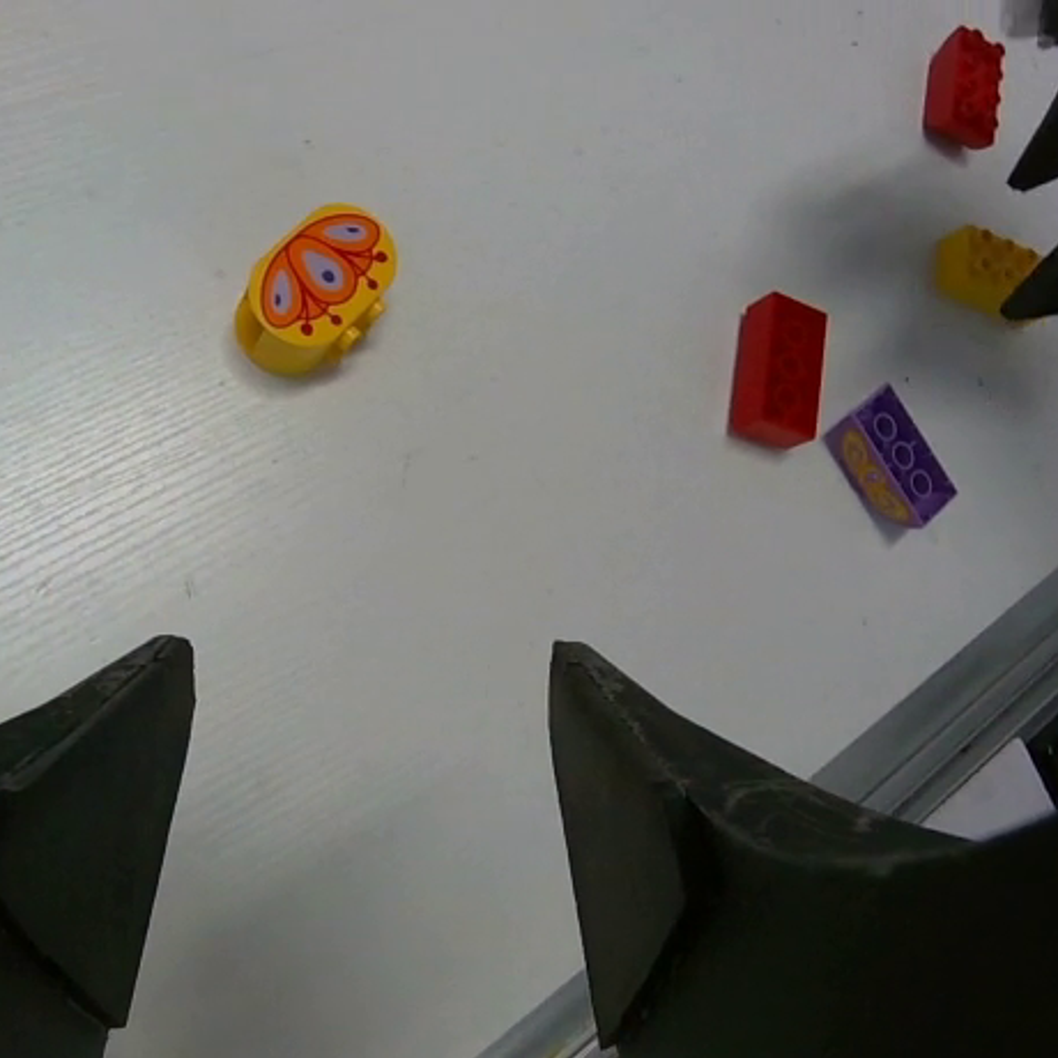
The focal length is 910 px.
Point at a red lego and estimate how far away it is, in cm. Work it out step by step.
Pixel: (780, 334)
Opposite edges: (770, 444), (788, 298)
Span in pixels = √((788 − 770)² + (444 − 298)²) = 147 px
Real span ≈ 6.8 cm
Distance from the camera = focal length × real span ÷ span in pixels = 910 × 6.8 ÷ 147 = 42.1 cm
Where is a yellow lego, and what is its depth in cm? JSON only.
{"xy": [980, 265], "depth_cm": 46.0}
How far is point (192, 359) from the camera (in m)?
0.337
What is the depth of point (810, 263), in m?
0.449
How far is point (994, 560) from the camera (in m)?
0.460
